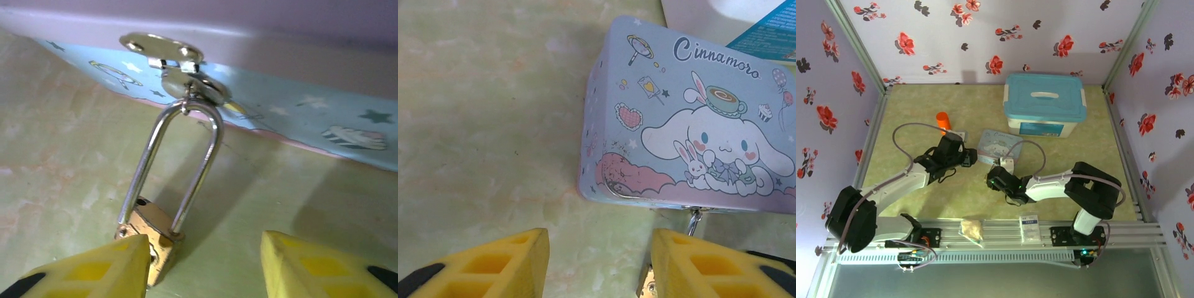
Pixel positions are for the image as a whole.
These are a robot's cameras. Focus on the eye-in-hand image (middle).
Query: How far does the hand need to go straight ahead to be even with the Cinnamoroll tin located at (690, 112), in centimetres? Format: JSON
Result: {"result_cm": 9.2}
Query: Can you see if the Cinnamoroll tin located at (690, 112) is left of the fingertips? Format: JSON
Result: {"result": false}
